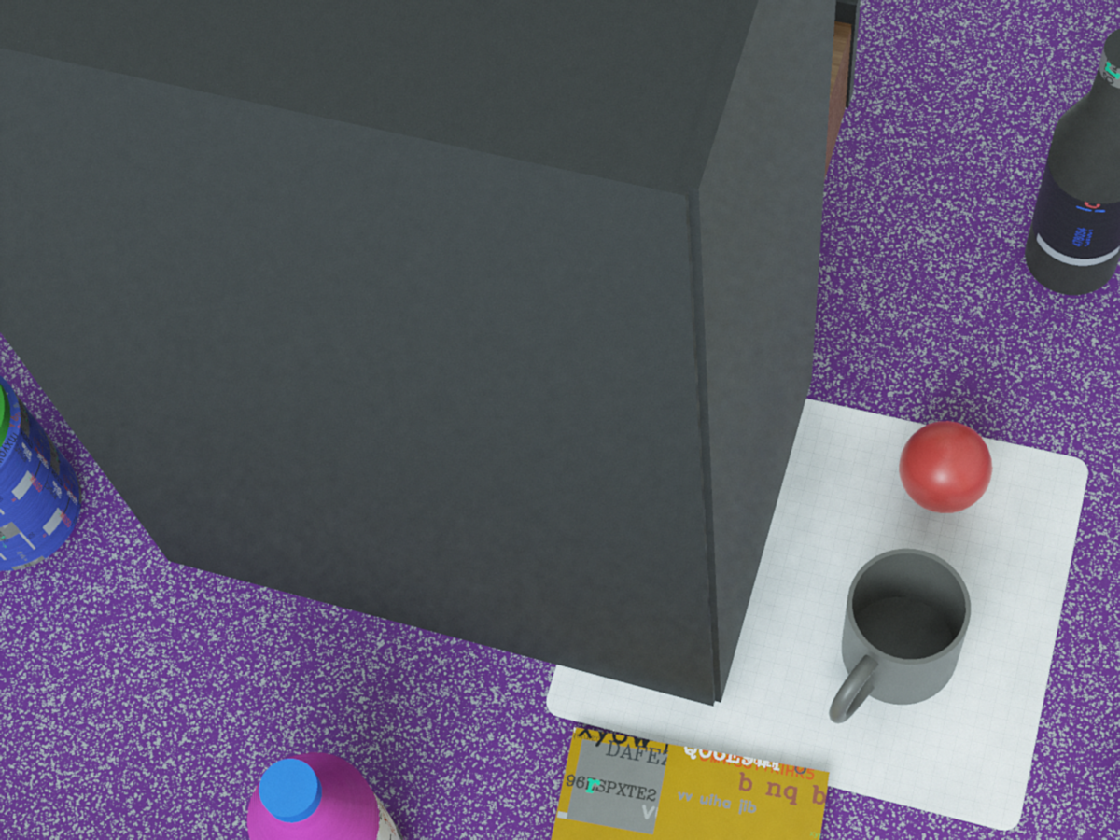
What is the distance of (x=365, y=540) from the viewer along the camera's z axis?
1.12m

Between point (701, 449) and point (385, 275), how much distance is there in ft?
0.54

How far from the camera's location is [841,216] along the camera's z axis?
1.35m

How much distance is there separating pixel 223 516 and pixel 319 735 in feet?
0.52

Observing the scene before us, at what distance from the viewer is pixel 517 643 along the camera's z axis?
121.6 centimetres

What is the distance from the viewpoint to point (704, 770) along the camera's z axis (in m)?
1.19

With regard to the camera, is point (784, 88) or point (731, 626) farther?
point (731, 626)

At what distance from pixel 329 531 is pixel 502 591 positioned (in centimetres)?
10.3

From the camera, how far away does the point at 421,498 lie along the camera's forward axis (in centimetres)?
103.2

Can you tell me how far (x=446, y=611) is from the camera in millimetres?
1201

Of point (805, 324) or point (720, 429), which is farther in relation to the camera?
point (805, 324)

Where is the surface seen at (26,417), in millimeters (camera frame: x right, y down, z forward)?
(-320, -1, 1206)

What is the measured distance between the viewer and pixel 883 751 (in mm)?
1193

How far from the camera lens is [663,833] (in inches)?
46.13

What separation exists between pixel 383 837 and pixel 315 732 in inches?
5.76

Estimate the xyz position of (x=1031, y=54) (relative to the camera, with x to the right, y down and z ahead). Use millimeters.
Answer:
(326, -252, 1389)

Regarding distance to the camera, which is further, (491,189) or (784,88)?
(784,88)
